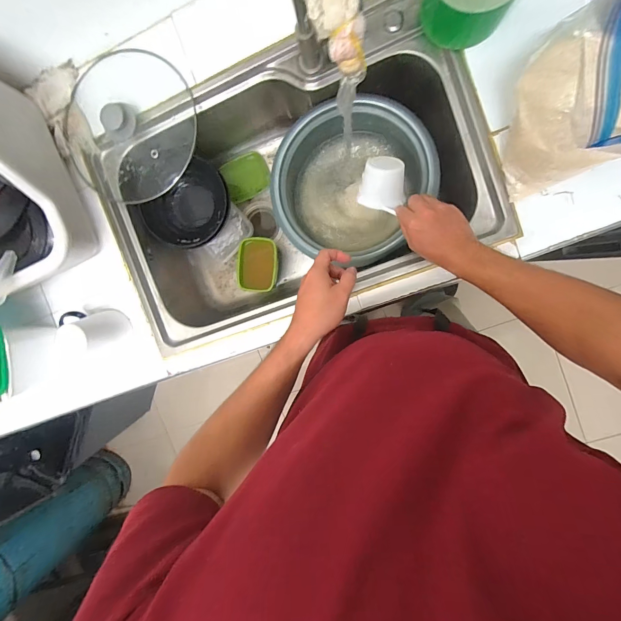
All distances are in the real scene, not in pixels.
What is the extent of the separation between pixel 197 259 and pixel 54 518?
3.800 ft

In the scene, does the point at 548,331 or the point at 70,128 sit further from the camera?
the point at 70,128

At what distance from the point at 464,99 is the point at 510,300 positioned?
0.335 m

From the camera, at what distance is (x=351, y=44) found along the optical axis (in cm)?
29.2

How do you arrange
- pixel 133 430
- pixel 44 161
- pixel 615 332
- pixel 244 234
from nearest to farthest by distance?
pixel 615 332 < pixel 44 161 < pixel 244 234 < pixel 133 430

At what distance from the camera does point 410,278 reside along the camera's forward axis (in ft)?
1.755

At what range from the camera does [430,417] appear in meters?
0.238

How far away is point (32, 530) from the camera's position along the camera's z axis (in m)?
1.090

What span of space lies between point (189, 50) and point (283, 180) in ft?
0.847

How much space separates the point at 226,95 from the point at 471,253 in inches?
19.98

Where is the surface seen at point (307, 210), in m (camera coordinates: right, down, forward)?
(-0.006, -0.215, 0.697)

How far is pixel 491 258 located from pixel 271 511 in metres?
0.388

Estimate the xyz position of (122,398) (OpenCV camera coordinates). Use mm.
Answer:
(-751, 352, 1296)

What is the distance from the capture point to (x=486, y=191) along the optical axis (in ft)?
1.694

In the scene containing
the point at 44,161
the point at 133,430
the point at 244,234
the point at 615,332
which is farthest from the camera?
the point at 133,430

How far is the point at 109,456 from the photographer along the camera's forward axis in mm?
1469

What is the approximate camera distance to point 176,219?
0.690m

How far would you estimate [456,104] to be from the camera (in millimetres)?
510

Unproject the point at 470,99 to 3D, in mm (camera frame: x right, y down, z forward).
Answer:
(245, -325, 498)

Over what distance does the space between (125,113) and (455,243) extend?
57.4 centimetres

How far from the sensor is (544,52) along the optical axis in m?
0.391

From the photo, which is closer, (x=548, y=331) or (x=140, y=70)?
(x=548, y=331)

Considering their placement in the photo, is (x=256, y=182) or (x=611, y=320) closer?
(x=611, y=320)
